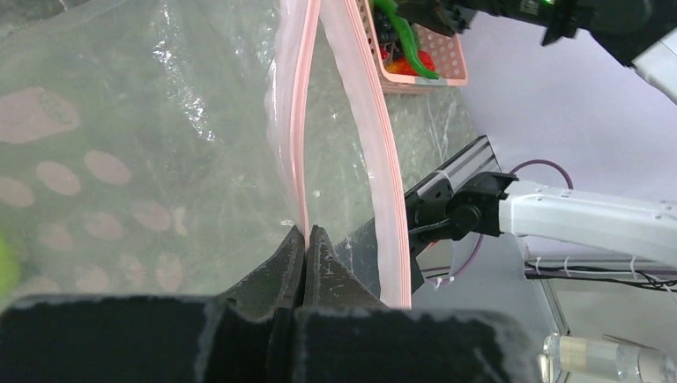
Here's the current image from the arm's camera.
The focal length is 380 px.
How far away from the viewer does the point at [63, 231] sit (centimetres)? 31.4 cm
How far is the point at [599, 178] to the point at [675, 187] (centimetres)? 10.0 cm
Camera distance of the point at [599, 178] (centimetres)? 68.0 cm
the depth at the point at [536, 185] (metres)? 0.484 m
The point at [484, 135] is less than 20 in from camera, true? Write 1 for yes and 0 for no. 0
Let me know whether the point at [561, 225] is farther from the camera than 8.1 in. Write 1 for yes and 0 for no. 1
